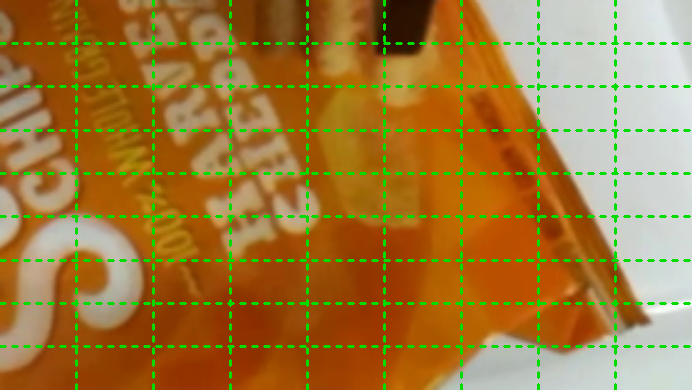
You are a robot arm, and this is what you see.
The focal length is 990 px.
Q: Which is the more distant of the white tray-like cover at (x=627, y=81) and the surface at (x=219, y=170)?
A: The white tray-like cover at (x=627, y=81).
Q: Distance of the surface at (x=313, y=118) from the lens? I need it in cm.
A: About 17.7 centimetres.
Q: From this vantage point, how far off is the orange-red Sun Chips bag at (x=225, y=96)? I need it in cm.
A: About 17.7 centimetres.
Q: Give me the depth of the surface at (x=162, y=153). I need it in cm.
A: About 17.4 centimetres.
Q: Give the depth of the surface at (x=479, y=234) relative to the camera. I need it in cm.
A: About 17.5 centimetres.
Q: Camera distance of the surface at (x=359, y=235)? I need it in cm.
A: About 17.1 centimetres.
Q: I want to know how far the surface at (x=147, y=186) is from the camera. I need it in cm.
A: About 17.3 centimetres.
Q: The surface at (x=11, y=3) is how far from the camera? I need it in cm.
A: About 17.8 centimetres.
